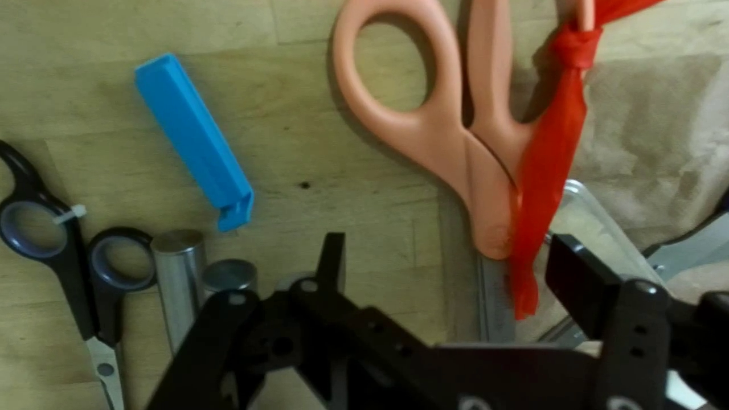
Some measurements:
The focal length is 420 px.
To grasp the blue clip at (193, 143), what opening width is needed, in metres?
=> 0.017 m
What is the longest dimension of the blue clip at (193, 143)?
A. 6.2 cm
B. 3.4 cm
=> A.
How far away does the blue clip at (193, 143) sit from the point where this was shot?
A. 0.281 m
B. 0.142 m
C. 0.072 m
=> B.
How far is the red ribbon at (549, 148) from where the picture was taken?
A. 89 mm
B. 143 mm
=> B.
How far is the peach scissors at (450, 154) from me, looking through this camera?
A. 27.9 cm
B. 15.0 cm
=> B.
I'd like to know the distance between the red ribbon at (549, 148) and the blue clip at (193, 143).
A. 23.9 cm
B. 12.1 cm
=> B.
